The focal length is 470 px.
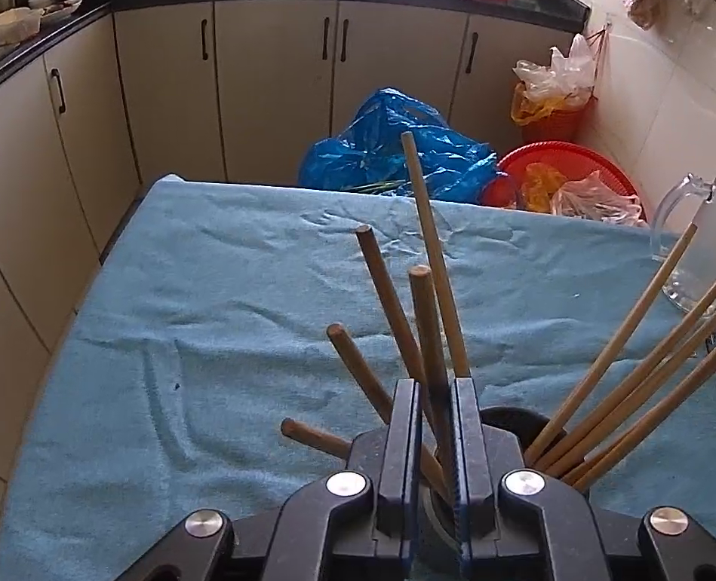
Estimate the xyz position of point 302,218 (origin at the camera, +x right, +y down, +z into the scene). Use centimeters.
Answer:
(-5.8, -7.3, 47.7)

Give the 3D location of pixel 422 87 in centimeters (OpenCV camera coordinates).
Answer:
(17.7, -59.7, 126.7)

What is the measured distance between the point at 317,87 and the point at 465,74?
0.441m

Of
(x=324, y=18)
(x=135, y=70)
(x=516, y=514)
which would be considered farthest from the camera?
(x=135, y=70)

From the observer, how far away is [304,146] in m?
1.442

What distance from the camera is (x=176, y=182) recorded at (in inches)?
20.04

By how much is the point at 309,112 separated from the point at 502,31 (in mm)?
625

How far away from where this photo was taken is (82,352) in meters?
0.346

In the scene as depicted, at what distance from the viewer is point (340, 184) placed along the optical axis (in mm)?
763

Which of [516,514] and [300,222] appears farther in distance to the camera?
[300,222]

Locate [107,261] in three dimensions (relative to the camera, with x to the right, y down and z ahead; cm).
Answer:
(-25.3, -2.6, 41.7)

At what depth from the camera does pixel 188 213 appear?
0.473m

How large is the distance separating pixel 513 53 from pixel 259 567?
1.385m

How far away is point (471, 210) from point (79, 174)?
1189 millimetres

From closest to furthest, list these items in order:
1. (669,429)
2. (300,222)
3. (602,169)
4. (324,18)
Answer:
(669,429) → (300,222) → (602,169) → (324,18)

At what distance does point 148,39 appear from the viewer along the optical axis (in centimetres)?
117.0

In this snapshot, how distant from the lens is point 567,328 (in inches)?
15.39

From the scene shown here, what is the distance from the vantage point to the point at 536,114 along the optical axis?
3.386ft

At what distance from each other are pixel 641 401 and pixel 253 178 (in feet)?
4.993

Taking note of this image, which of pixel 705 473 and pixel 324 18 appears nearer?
pixel 705 473

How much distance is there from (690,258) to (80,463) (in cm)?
58.4

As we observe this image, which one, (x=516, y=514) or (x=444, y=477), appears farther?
(x=444, y=477)

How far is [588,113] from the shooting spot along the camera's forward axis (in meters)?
1.068
